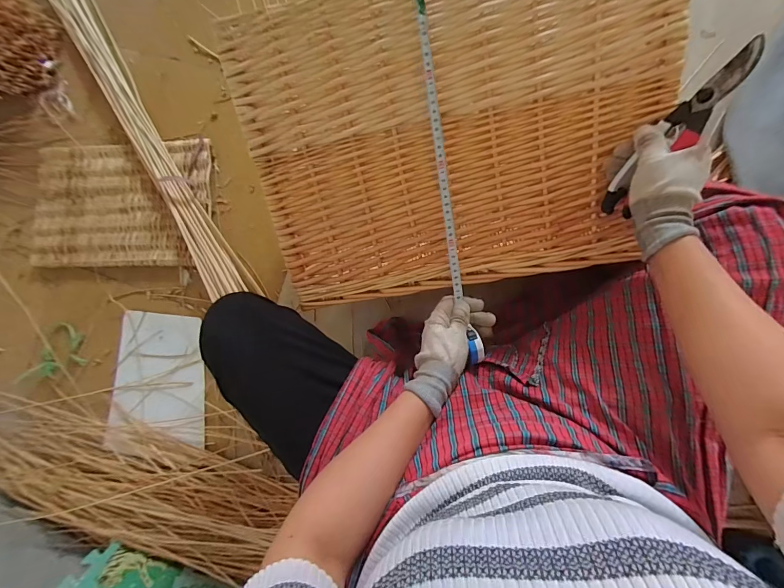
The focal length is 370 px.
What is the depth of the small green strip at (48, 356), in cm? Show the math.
Edges: (65, 322), (24, 380)
Actual span ≈ 18.0 cm
Span in the image = √((65 - 24)² + (380 - 322)²) = 71 px
Distance from the camera = focal length × actual span / span in the image = 370 × 18.0 / 71 = 93.8 cm
